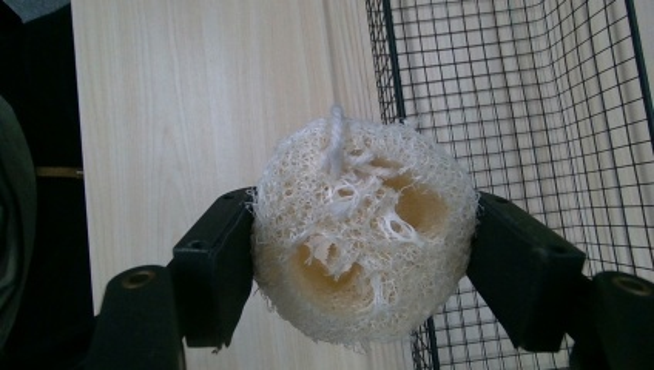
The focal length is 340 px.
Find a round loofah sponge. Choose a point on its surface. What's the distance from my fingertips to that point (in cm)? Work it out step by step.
Where the fingertips would meet: at (352, 204), depth ≈ 11.2 cm
Round loofah sponge: at (364, 204), depth ≈ 7.3 cm
Ahead = object depth − fingertip depth = 7.3 − 11.2 = -3.9 cm
Right of the fingertips ≈ 0.0 cm
Down from the fingertips ≈ -0.2 cm
Straight-line distance = √(ahead² + right² + down²) = √((-3.9)² + 0.0² + (-0.2)²) = 3.9 cm
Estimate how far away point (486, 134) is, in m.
0.269
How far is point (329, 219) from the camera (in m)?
0.072
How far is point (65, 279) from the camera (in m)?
0.353
